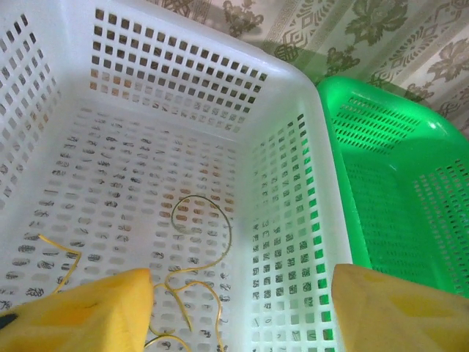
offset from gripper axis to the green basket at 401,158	Right by 0.251 m, then down by 0.094 m.
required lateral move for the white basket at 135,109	Left.
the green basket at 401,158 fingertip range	0.432 m.
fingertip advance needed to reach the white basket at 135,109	0.234 m.
